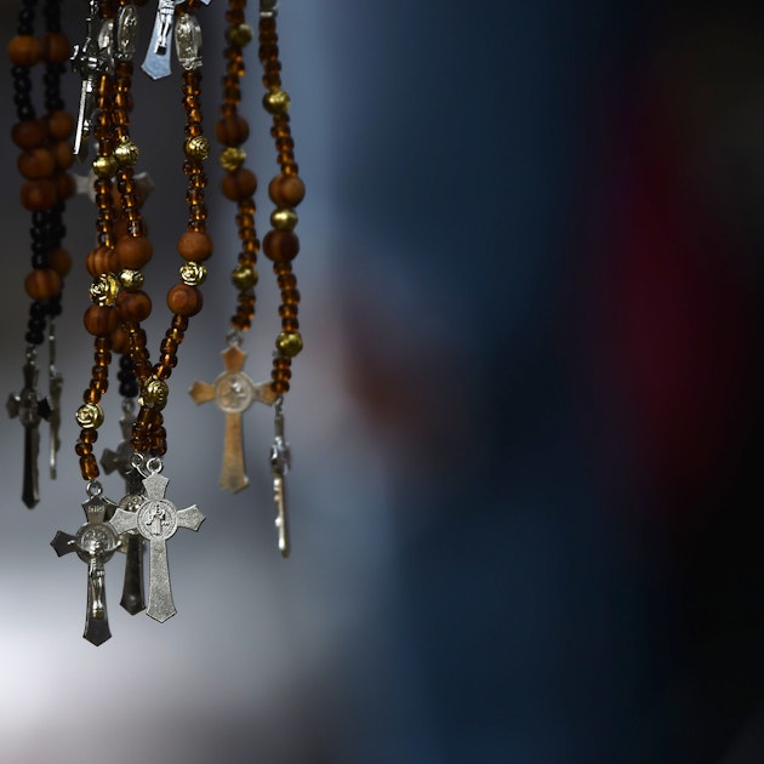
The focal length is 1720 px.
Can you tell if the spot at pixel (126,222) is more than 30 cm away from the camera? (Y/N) Y
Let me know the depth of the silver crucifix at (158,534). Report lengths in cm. approx. 41.9 cm
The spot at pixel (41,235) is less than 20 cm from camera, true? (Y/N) N
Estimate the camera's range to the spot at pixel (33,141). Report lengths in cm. approx. 46.8 cm
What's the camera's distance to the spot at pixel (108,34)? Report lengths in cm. approx. 41.5 cm
